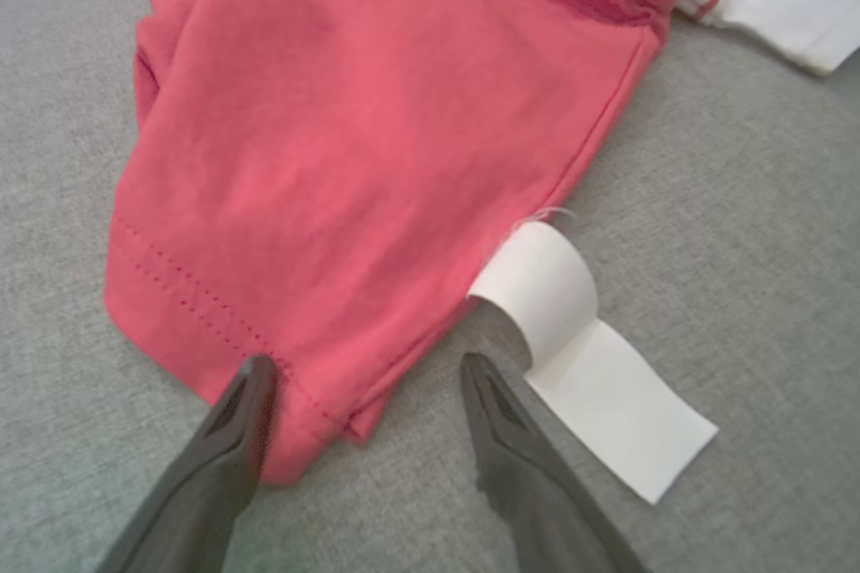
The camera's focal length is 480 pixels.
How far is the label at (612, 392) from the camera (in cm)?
9.7
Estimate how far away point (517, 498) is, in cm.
7.9
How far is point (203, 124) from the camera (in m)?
0.113
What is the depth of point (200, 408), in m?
0.100
